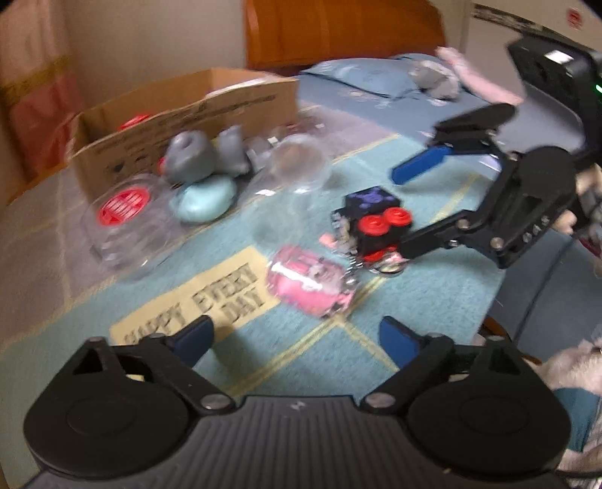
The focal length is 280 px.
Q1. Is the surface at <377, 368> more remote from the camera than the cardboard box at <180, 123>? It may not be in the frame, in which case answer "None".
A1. Nope

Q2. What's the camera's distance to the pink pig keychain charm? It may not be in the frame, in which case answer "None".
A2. 15.1 cm

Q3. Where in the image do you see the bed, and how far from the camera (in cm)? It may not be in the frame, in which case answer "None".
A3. <376, 86>, 85.5 cm

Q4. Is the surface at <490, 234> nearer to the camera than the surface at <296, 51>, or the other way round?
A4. The surface at <490, 234>

